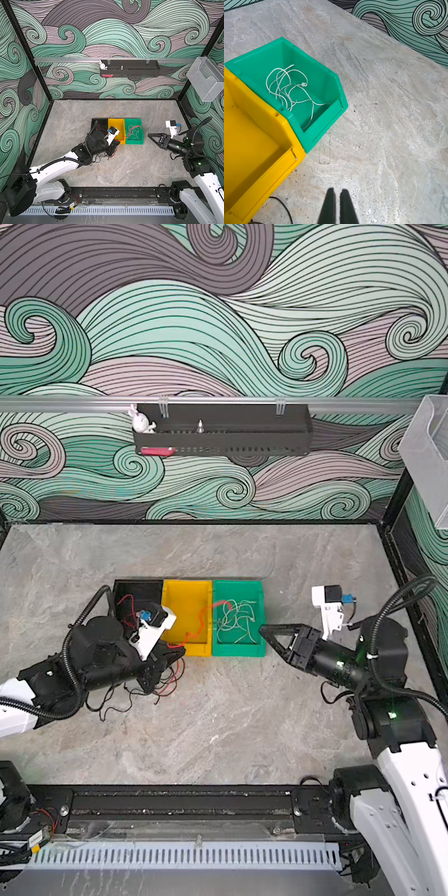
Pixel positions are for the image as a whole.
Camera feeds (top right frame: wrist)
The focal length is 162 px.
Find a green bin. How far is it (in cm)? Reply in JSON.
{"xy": [320, 130], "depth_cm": 27.0}
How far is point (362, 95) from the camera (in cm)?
38.4
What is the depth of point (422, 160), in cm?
31.7
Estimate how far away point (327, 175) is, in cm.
26.6
